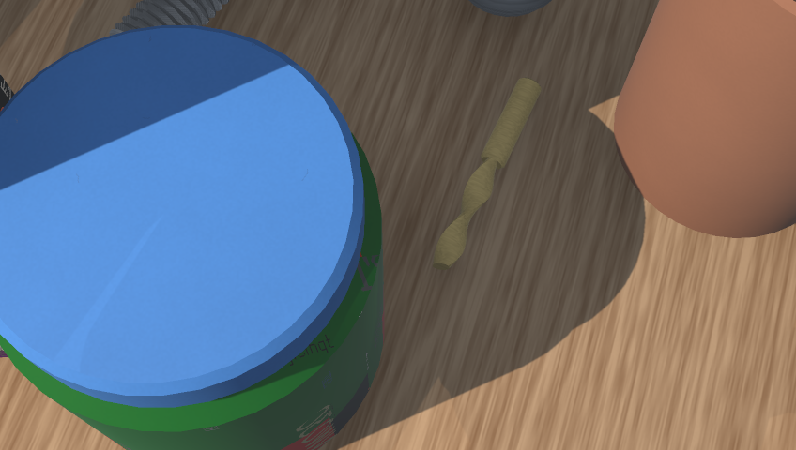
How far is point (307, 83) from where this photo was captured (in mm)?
219

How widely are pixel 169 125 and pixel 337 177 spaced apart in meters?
0.04

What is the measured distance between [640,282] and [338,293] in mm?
132

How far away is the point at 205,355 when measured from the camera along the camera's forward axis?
197 mm

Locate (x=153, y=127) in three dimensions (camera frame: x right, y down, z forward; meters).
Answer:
(-0.051, -0.020, 0.215)

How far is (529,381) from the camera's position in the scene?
298mm

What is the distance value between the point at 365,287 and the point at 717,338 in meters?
0.13

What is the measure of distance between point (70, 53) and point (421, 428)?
14.1 cm

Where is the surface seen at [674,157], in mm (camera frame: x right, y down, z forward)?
(77, -19, 289)

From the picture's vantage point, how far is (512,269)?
1.019 ft

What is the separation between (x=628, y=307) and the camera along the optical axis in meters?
0.31

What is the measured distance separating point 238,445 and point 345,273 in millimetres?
57

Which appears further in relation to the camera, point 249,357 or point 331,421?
point 331,421

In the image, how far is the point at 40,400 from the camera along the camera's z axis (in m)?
0.30

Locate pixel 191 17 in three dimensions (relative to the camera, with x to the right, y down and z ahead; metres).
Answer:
(-0.064, -0.064, 0.321)

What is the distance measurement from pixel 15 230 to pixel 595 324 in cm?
16.8

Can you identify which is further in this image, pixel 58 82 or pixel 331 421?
pixel 331 421

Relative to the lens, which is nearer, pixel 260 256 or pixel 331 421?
pixel 260 256

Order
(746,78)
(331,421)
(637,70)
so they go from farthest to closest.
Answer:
(637,70) → (331,421) → (746,78)

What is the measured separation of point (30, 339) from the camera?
19.8 centimetres

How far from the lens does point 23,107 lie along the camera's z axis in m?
0.22

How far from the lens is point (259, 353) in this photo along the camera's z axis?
0.20 m

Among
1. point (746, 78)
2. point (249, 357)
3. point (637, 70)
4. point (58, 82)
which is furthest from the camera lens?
point (637, 70)
